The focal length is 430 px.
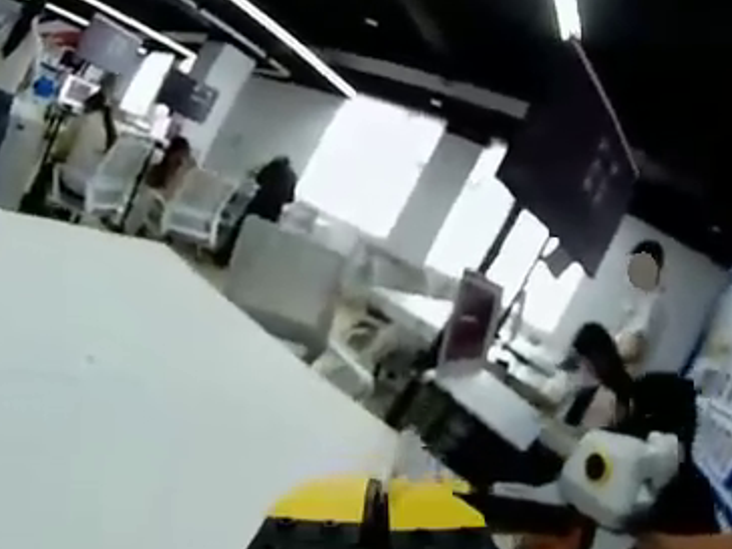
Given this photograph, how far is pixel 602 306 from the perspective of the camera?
11.953 feet

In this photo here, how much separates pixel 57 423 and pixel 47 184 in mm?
2623

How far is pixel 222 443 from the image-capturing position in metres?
0.51

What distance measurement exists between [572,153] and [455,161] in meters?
4.06

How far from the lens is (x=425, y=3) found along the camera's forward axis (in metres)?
2.75

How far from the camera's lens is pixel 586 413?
1.62 m

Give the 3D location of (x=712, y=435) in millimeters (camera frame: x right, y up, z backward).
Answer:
(2121, -990, -1822)

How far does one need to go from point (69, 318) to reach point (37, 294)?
82mm

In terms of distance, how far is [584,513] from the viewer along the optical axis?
0.26 meters

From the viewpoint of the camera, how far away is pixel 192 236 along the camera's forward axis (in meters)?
2.73

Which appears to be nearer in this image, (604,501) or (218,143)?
(604,501)

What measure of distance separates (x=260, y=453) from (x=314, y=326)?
1.00 m

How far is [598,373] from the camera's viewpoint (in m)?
1.46

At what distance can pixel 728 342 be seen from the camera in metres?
2.32

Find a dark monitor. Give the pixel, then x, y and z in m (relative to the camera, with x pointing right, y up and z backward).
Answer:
(580, 157), at (0.466, 0.256, -0.822)

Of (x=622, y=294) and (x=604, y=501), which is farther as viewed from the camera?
(x=622, y=294)

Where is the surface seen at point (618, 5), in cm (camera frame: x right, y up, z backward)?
(135.5, 146.7, -165.9)

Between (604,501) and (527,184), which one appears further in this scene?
(527,184)
